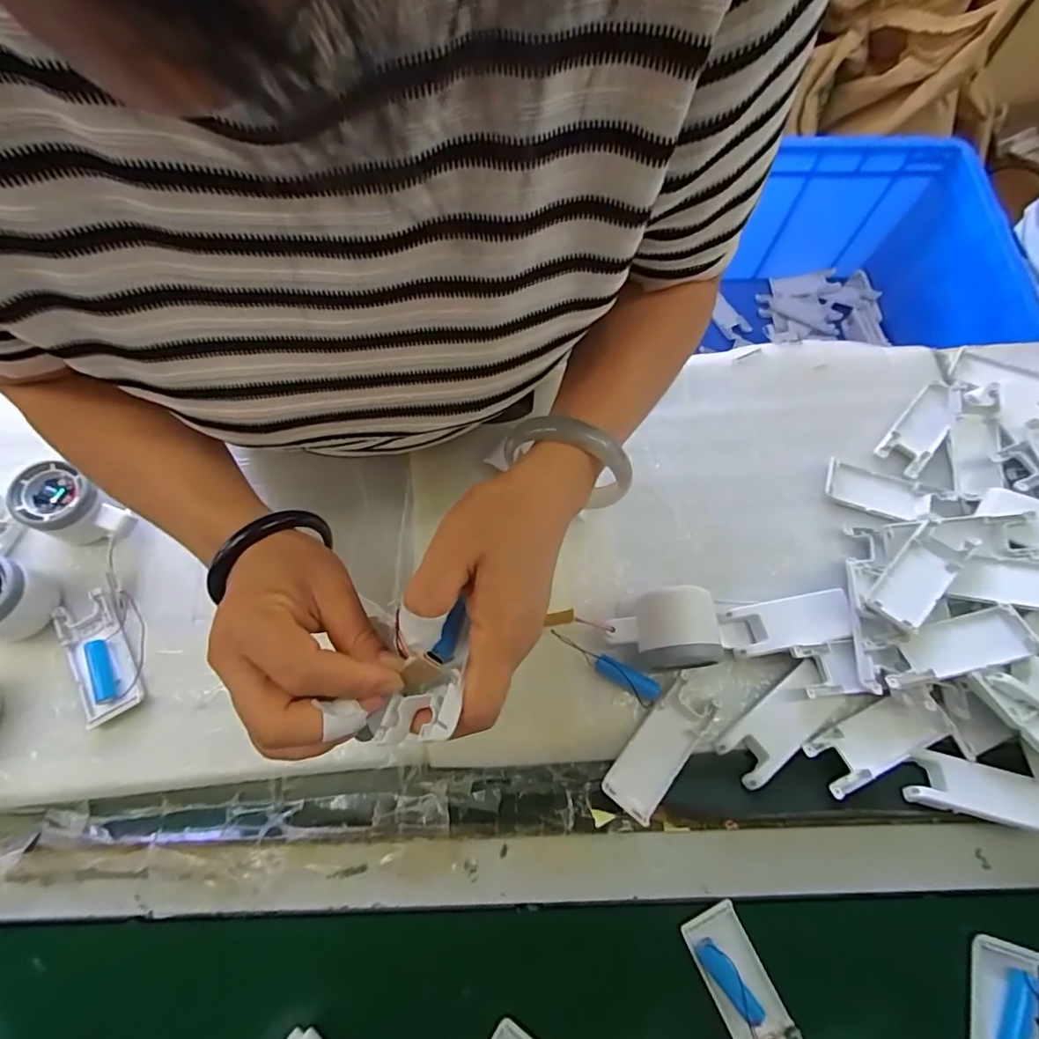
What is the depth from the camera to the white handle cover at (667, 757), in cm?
38.9
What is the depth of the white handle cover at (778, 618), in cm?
41.6
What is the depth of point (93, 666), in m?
0.410
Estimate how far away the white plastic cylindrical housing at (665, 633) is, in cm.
40.2
